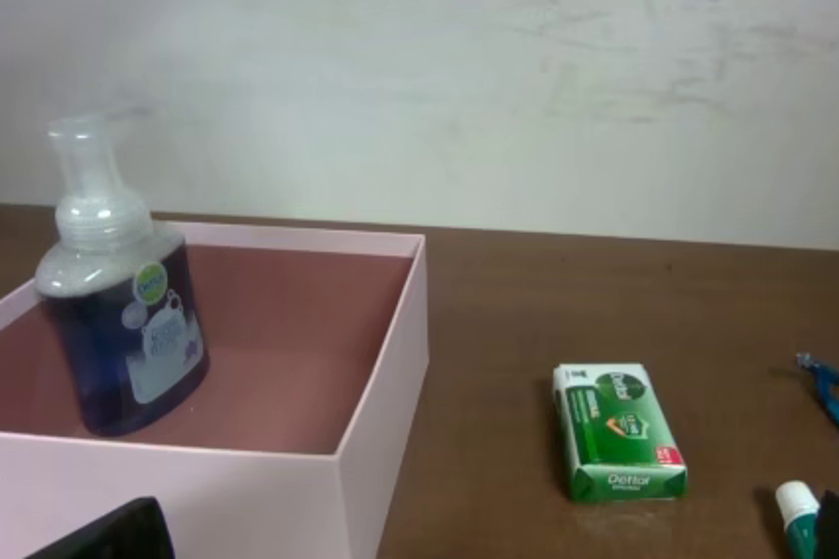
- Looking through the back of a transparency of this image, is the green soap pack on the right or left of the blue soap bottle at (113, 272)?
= left
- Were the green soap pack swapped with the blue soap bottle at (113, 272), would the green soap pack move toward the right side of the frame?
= no
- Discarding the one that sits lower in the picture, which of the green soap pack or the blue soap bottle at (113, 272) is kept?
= the blue soap bottle
